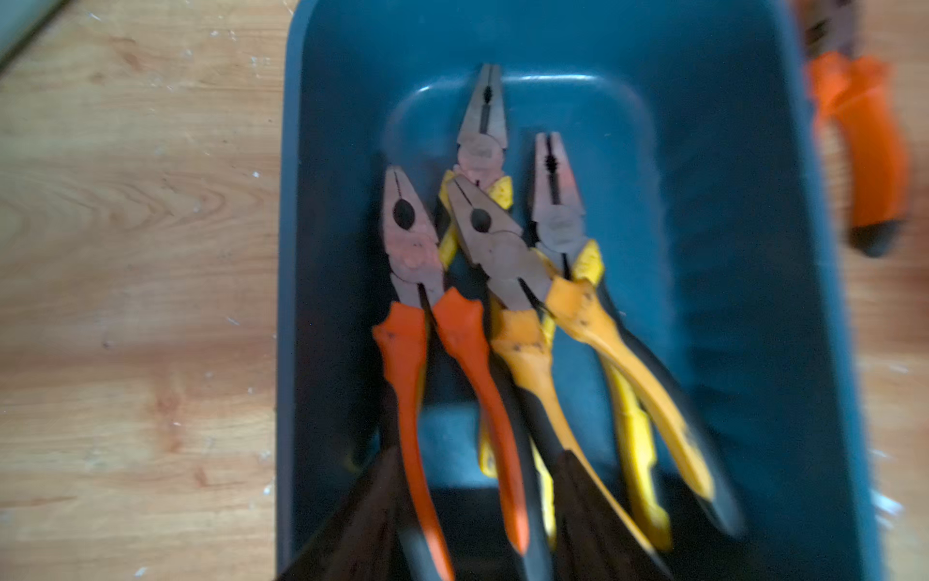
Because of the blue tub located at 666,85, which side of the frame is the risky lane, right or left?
Right
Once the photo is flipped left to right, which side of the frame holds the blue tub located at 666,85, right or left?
Left
